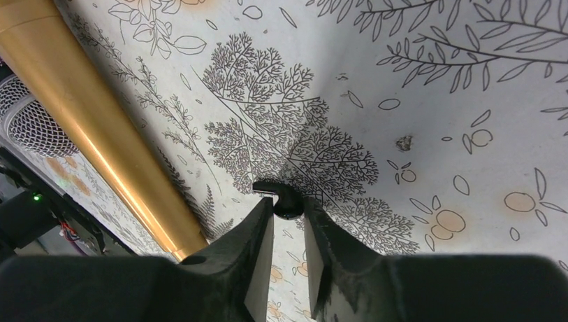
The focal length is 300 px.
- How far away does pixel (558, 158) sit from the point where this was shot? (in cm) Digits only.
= 8.5
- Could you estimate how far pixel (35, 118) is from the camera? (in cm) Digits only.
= 17.9
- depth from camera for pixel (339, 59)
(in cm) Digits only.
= 10.4
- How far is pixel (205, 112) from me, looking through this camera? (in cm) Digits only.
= 15.6
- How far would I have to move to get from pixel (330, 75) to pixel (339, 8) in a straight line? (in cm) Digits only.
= 2.2
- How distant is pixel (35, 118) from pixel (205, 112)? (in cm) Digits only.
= 10.9
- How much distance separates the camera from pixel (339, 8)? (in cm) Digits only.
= 9.5
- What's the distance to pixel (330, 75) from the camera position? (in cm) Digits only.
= 10.9
